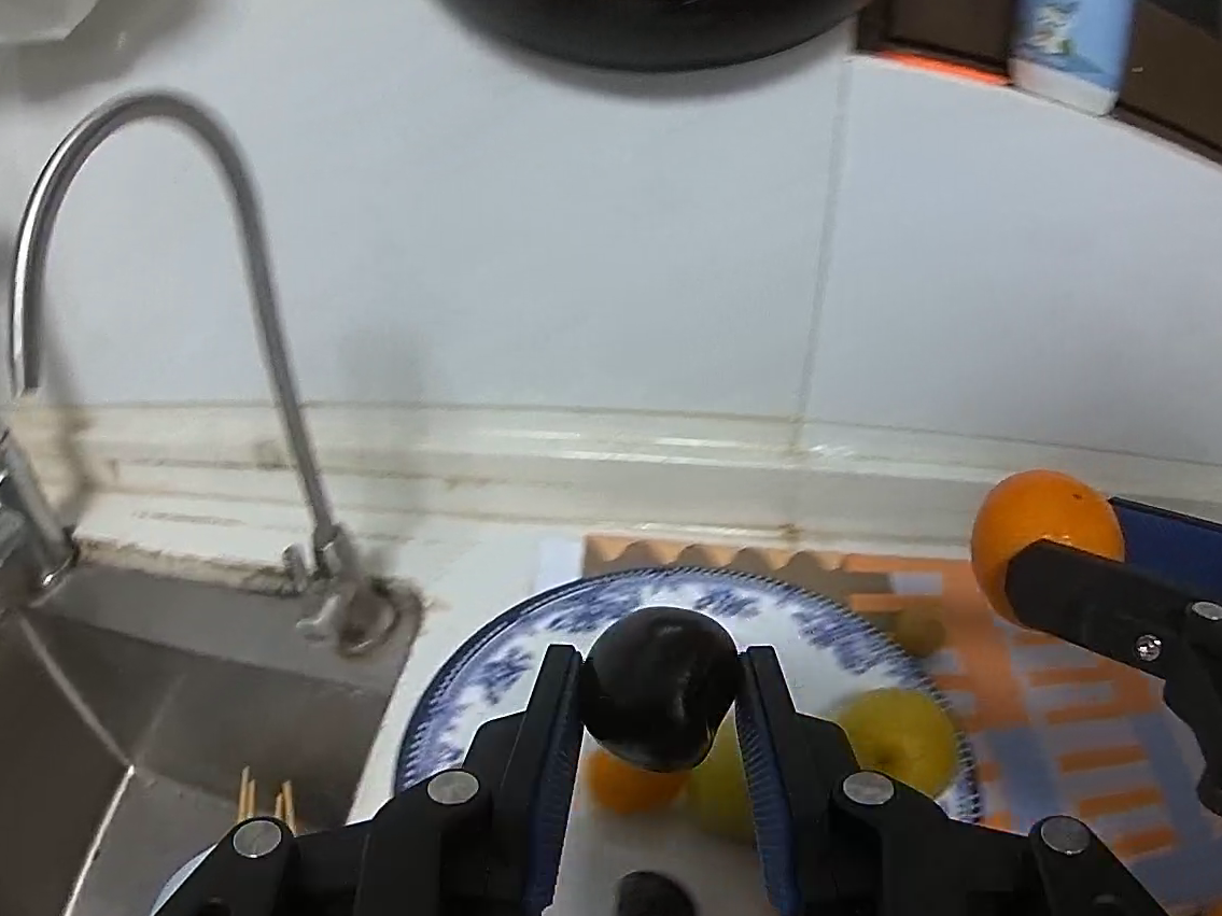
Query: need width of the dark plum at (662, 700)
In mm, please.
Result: 26
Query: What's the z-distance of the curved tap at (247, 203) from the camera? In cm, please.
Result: 17.8
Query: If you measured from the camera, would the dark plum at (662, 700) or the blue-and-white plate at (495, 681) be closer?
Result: dark plum
